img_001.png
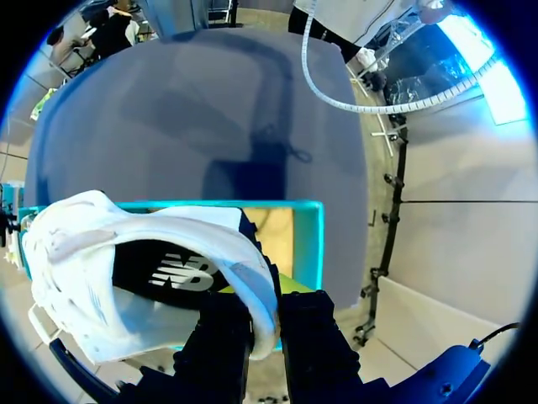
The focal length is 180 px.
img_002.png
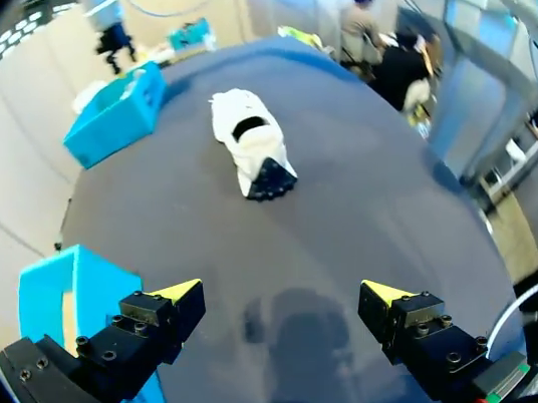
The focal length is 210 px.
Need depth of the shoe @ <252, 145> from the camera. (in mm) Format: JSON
{"estimate_mm": 269}
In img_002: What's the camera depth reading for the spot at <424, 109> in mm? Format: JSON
{"estimate_mm": 1564}
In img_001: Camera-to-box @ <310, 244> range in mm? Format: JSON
{"estimate_mm": 324}
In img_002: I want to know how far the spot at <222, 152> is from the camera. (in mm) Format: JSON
{"estimate_mm": 424}
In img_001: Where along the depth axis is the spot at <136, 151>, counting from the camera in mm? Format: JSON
{"estimate_mm": 356}
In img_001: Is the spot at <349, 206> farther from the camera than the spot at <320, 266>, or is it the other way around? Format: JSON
{"estimate": "spot at <349, 206>"}
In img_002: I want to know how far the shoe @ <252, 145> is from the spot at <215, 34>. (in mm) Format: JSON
{"estimate_mm": 2389}
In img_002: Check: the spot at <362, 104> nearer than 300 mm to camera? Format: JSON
{"estimate": false}
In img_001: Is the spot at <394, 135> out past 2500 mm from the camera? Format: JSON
{"estimate": false}
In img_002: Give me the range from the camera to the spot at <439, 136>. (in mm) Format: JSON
{"estimate_mm": 570}
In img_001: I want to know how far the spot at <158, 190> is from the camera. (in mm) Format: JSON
{"estimate_mm": 369}
